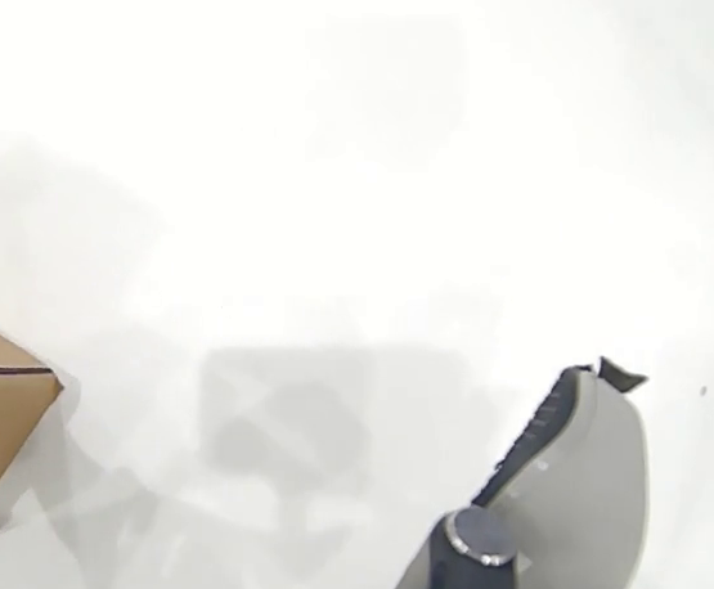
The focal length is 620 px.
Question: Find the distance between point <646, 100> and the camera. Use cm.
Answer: About 19.4 cm

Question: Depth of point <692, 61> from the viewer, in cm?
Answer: About 19.6 cm

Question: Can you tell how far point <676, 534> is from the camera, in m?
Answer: About 0.183 m

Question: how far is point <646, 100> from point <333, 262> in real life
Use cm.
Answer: About 9.3 cm

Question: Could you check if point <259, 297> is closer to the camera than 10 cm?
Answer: No

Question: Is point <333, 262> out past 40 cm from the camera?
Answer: No

